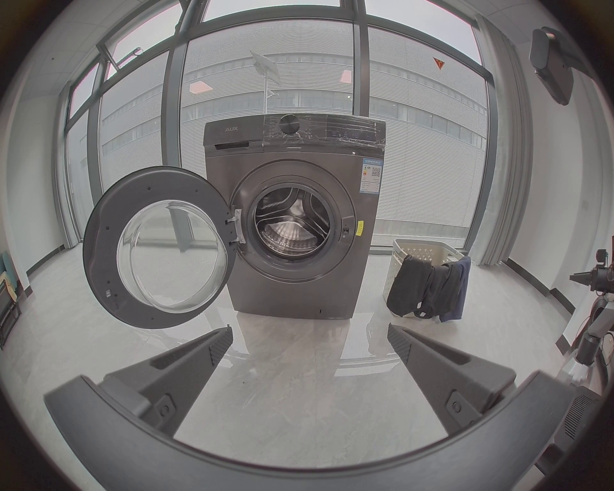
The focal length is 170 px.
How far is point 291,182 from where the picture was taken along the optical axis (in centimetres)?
50.4

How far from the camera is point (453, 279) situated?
0.59 meters

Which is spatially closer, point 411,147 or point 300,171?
point 300,171

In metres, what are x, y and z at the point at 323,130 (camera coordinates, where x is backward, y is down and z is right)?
(-0.424, -0.333, 0.049)

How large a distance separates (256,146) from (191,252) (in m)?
0.36

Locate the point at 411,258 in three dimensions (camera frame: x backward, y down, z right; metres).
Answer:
(-0.628, 0.056, 0.438)

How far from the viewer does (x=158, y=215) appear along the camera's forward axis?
310 millimetres

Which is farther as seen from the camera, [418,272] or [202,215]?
[418,272]

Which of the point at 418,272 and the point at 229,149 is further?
the point at 418,272

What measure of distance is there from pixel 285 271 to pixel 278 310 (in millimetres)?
227

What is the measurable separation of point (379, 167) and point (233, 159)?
0.46 meters

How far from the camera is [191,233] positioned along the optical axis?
39.4 centimetres

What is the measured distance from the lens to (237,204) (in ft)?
1.79

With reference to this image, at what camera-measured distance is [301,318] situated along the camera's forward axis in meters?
0.76

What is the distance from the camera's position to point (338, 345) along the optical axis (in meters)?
0.64

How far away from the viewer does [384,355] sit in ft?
1.91

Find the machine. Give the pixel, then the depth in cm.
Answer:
(293, 211), 80.1 cm

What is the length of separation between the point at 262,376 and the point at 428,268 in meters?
0.78
